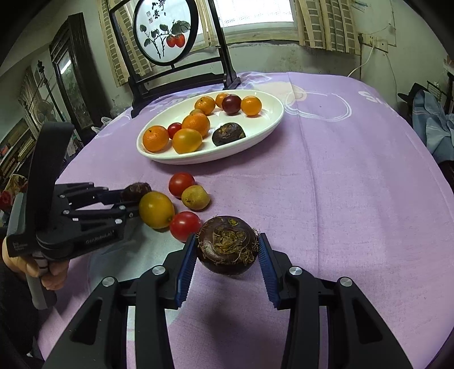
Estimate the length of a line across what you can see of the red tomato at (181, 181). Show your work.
Actual size ≈ 3.0 cm
Endpoints: (170, 192), (189, 174)
Apparent size = √((189 - 170)² + (192 - 174)²) = 26 px
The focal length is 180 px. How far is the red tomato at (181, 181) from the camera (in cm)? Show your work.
Depth = focal length · actual size / apparent size = 180 · 3.0 / 26 = 20.8 cm
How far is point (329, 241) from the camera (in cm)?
13.0
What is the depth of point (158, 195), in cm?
17.2
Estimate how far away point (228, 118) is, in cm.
30.4
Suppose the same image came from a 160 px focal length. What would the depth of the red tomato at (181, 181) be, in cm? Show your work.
Depth = focal length · actual size / apparent size = 160 · 3.0 / 26 = 18.5 cm
